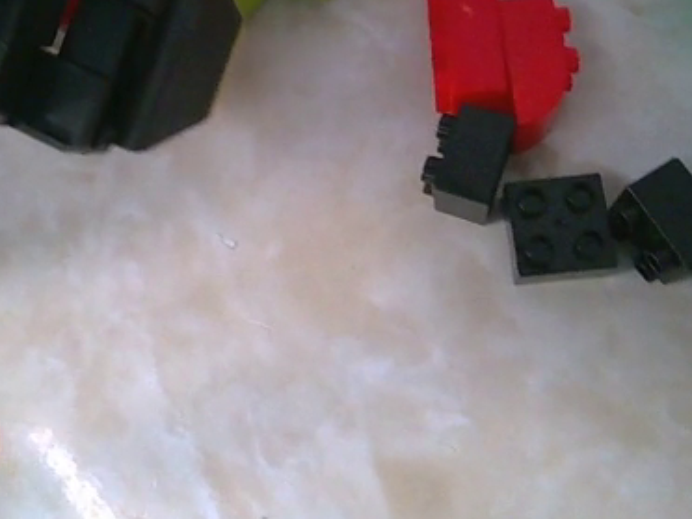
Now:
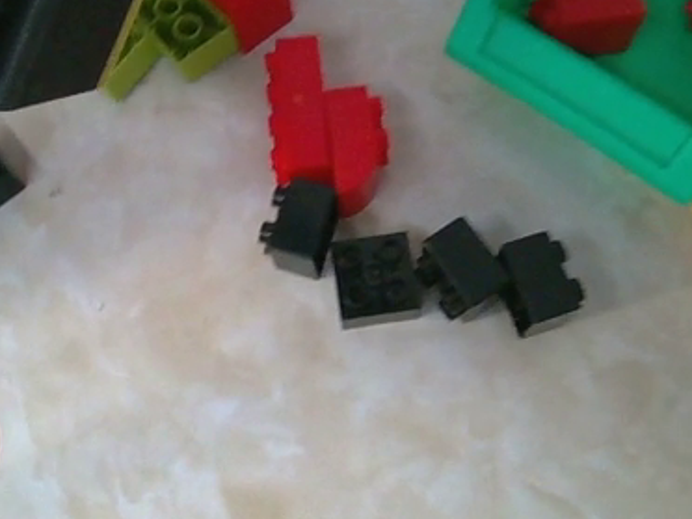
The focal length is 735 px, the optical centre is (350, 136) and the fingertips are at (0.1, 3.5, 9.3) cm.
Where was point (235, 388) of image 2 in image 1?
[389, 345]
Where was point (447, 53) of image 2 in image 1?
out of view
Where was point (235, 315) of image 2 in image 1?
[387, 262]
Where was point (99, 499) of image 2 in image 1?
[237, 460]
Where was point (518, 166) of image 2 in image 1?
out of view
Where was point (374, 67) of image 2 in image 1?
out of view
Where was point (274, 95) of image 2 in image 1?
[435, 5]
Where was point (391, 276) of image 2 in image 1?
[582, 226]
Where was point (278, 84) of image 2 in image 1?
out of view
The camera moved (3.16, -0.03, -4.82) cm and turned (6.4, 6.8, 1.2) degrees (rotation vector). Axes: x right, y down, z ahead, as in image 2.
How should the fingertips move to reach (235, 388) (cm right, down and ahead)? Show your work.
Match in image 1: (389, 345)
Lens distortion: small
Without the rotation = (389, 345) rotated by (-6.4, -6.8, -1.2) degrees = (307, 437)
Shift in x = 307 − 235 = 72 px
Pixels from centre = 307 − 350 = -43 px
Depth = (focal length × move right − pixels from centre × move ahead) ÷ shift = (735 × 3.16 − (-43) × (-4.82)) ÷ 72 = (2322.6 − 207.26) ÷ 72 = 2115.34 ÷ 72 = 29.4 cm
Right of the camera = (x − centre x) × depth ÷ focal length = (235 − 350) × 29.4 ÷ 735 = -4.6 cm
Down from the camera = (y − centre y) × depth ÷ focal length = (388 − 136) × 29.4 ÷ 735 = 10.1 cm
From the fingertips = (right, down, depth) − fingertips = (-4.6, 10.1, 29.4) − (0.1, 3.5, 9.3) = (-4.7, 6.6, 20.1) cm
Between the fingers? no
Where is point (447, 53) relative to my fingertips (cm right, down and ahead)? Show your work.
Match in image 1: out of view, so can't triangulate
Estimated depth ≈ 32.4 cm
Right of the camera = (x − centre x) × depth ÷ focal length = (447 − 350) × 32.4 ÷ 735 = 4.3 cm
Down from the camera = (y − centre y) × depth ÷ focal length = (53 − 136) × 32.4 ÷ 735 = -3.7 cm
From the fingertips = (right, down, depth) − fingertips = (4.3, -3.7, 32.4) − (0.1, 3.5, 9.3) = (4.2, -7.2, 23.1) cm
Between the fingers? no
